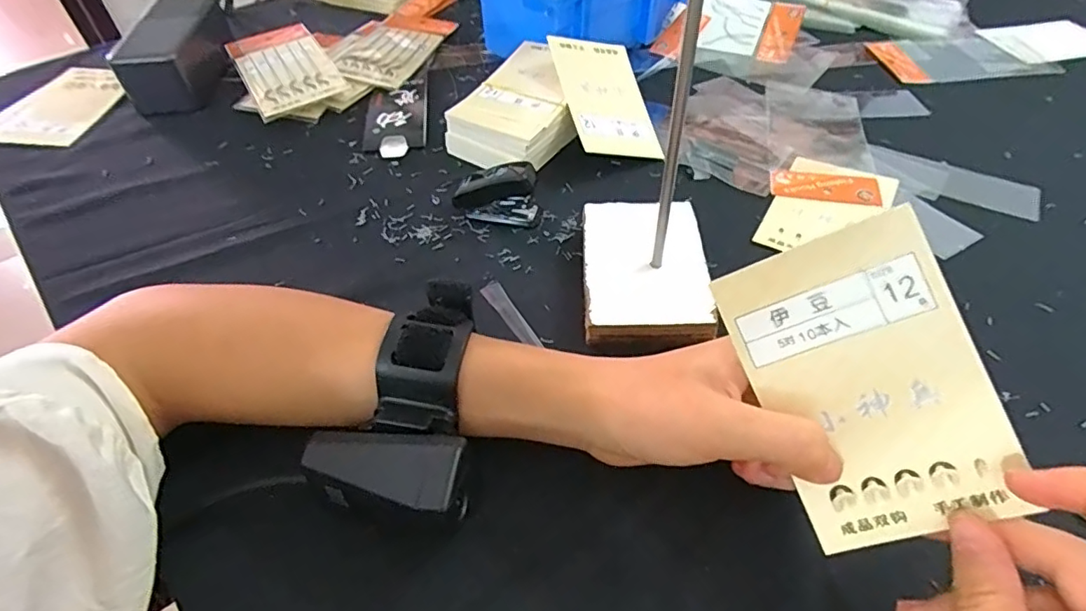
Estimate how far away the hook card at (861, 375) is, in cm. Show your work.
Endpoints: (807, 242), (934, 534)
Physical span ~ 11.2 cm
Span in pixels = sqrt((934 - 807)**2 + (534 - 242)**2) = 318 px
Focal length ~ 560 px
Depth = focal length * physical span / span in pixels = 560 * 11.2 / 318 = 19.7 cm
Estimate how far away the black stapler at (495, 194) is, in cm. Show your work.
Endpoints: (452, 203), (536, 204)
Physical span ~ 5.5 cm
Span in pixels = sqrt((536 - 452)**2 + (204 - 203)**2) = 84 px
Depth = focal length * physical span / span in pixels = 560 * 5.5 / 84 = 36.7 cm
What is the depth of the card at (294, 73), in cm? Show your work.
Endpoints: (248, 94), (329, 55)
Physical span ~ 7.9 cm
Span in pixels = sqrt((329 - 248)**2 + (94 - 55)**2) = 90 px
Depth = focal length * physical span / span in pixels = 560 * 7.9 / 90 = 49.2 cm
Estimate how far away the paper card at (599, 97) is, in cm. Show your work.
Endpoints: (548, 36), (663, 159)
Physical span ~ 12.7 cm
Span in pixels = sqrt((663 - 548)**2 + (159 - 36)**2) = 168 px
Depth = focal length * physical span / span in pixels = 560 * 12.7 / 168 = 42.3 cm
